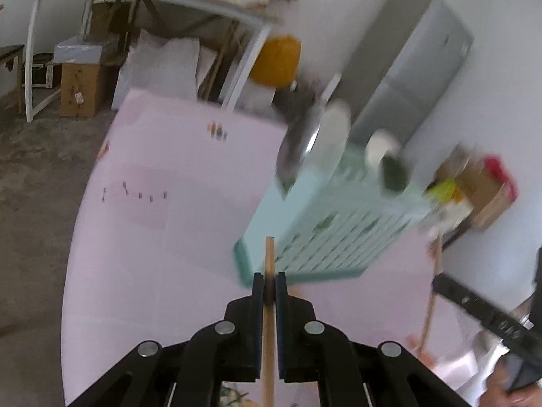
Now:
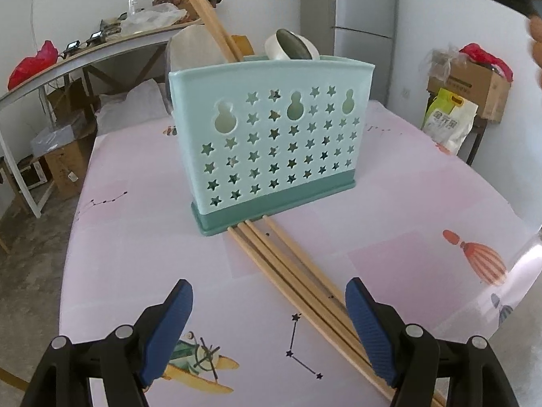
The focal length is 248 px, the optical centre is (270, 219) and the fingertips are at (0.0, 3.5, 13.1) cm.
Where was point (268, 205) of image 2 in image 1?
[302, 278]
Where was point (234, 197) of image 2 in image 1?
[285, 269]
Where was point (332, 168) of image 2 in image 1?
[355, 265]
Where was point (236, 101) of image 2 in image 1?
[343, 213]
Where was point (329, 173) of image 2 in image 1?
[351, 267]
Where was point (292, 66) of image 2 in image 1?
[390, 199]
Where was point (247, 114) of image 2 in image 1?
[340, 223]
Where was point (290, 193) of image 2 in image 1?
[319, 274]
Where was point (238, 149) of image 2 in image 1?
[315, 242]
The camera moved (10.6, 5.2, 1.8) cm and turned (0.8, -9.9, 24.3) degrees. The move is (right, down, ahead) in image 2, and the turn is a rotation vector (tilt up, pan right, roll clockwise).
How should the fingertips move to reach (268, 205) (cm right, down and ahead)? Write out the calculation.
Match in image 1: (302, 278)
Lens distortion: small
Without the rotation = (302, 278) rotated by (-0.8, 9.9, -24.3) degrees = (370, 256)
Disparity in x = 370 − 268 = 102 px
Pixels from centre = 370 − 270 = 100 px
Depth = (focal length × move right − pixels from centre × move ahead) ÷ disparity = (248 × 10.6 − 100 × 1.8) ÷ 102 = (2628.8 − 180) ÷ 102 = 2448.8 ÷ 102 = 24.0 cm
Right of the camera = (x − centre x) × depth ÷ focal length = (268 − 270) × 24.0 ÷ 248 = -0.2 cm
Down from the camera = (y − centre y) × depth ÷ focal length = (205 − 219) × 24.0 ÷ 248 = -1.4 cm
From the fingertips = (right, down, depth) − fingertips = (-0.2, -1.4, 24.0) − (0.0, 3.5, 13.1) = (-0.2, -4.9, 10.9) cm
Would the fingertips close on that exact spot? no
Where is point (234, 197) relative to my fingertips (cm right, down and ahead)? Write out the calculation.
Match in image 1: (285, 269)
Lens distortion: small
Without the rotation = (285, 269) rotated by (-0.8, 9.9, -24.3) degrees = (349, 254)
Disparity in x = 349 − 234 = 115 px
Pixels from centre = 349 − 270 = 79 px
Depth = (focal length × move right − pixels from centre × move ahead) ÷ disparity = (248 × 10.6 − 79 × 1.8) ÷ 115 = (2628.8 − 142.2) ÷ 115 = 2486.6 ÷ 115 = 21.6 cm
Right of the camera = (x − centre x) × depth ÷ focal length = (234 − 270) × 21.6 ÷ 248 = -3.1 cm
Down from the camera = (y − centre y) × depth ÷ focal length = (197 − 219) × 21.6 ÷ 248 = -1.9 cm
From the fingertips = (right, down, depth) − fingertips = (-3.1, -1.9, 21.6) − (0.0, 3.5, 13.1) = (-3.1, -5.4, 8.5) cm
Would the fingertips close on that exact spot? no
